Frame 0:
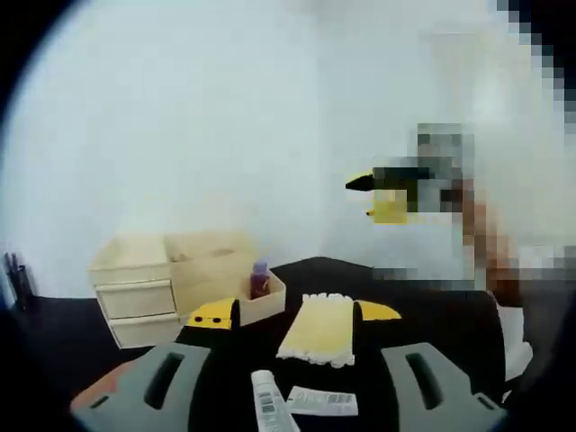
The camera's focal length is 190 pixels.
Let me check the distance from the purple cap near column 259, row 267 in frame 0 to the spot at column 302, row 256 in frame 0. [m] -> 0.389
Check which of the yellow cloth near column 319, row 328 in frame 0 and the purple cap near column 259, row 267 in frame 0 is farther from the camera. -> purple cap
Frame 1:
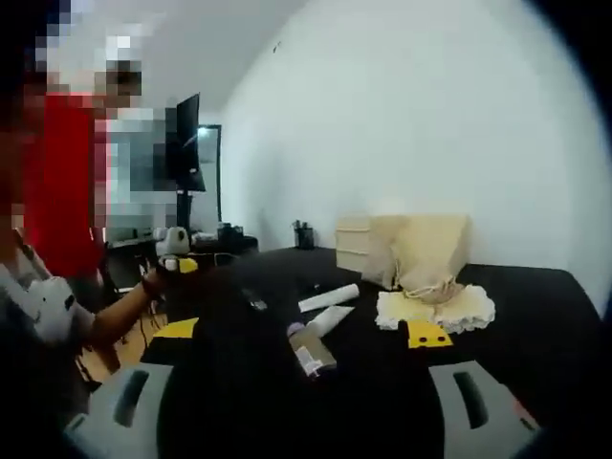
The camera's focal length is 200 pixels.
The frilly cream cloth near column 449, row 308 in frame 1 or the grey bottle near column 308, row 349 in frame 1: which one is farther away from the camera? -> frilly cream cloth
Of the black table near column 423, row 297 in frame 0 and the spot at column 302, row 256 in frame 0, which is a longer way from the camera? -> spot at column 302, row 256 in frame 0
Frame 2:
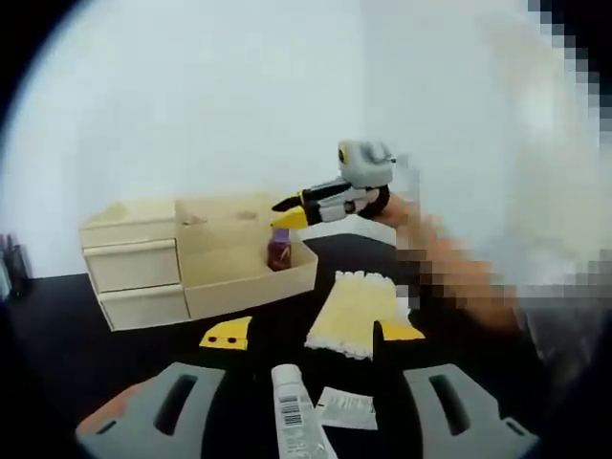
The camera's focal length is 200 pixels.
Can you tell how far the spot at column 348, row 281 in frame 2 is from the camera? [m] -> 0.348
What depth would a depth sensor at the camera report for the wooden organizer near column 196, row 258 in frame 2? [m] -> 0.309
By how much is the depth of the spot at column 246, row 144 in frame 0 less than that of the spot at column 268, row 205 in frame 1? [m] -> 0.888
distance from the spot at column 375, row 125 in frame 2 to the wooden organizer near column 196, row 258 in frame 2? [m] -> 0.665
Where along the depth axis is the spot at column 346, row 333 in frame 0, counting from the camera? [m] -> 0.263
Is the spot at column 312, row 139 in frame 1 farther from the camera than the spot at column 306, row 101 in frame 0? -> yes
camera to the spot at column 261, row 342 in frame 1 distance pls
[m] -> 0.242
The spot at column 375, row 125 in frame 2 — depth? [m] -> 0.613
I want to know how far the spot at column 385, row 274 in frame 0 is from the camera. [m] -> 0.551
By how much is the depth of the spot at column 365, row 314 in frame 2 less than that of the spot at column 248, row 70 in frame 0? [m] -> 0.242
